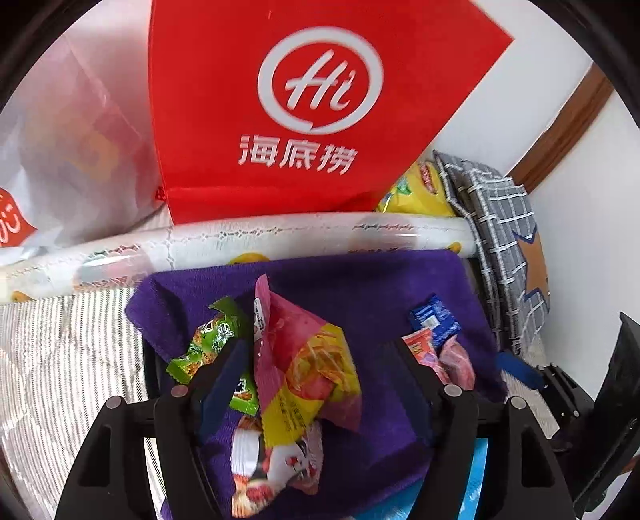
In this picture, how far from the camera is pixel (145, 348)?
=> 13.4cm
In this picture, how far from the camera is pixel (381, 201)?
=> 27.1cm
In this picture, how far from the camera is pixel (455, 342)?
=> 23.9cm
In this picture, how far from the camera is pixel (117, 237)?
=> 14.4cm
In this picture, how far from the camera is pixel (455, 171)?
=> 30.7cm
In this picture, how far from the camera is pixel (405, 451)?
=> 17.4cm
